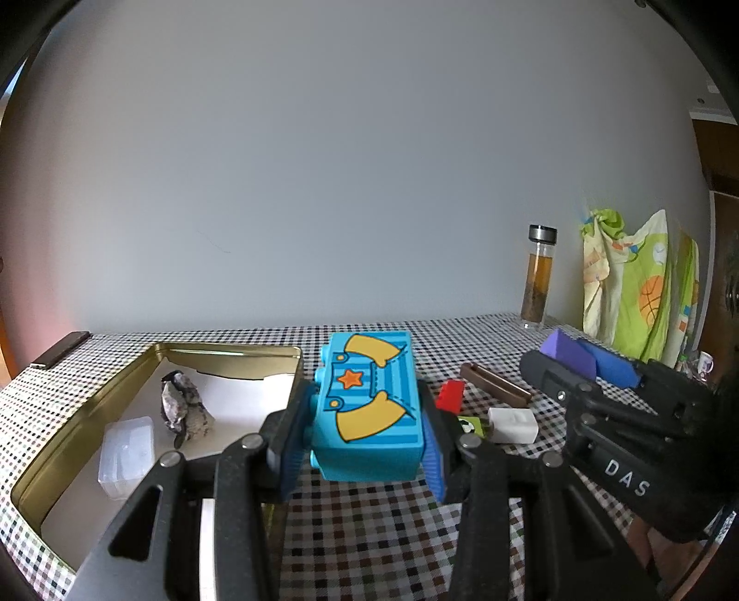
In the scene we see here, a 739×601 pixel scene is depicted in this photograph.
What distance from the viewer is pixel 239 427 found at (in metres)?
0.23

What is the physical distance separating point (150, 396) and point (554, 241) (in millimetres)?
695

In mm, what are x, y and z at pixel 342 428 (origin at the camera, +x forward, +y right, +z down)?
(92, -6, 39)

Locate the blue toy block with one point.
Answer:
[369,407]

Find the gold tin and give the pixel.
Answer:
(83, 416)

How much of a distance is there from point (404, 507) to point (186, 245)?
1.650 feet

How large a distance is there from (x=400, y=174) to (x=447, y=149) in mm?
116

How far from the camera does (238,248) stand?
448mm

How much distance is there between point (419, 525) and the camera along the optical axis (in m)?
0.15

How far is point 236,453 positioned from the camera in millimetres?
68

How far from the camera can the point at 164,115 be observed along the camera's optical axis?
0.33 m

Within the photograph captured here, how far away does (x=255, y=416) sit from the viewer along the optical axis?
0.25 meters

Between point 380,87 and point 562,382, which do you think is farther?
point 380,87

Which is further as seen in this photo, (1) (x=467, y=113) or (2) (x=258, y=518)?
(1) (x=467, y=113)

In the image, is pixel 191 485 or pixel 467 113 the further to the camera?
pixel 467 113

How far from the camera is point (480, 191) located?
497mm

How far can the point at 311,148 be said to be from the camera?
417 mm

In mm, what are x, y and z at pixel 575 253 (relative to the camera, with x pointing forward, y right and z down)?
(594, 585, -171)

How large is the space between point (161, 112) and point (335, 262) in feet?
1.54
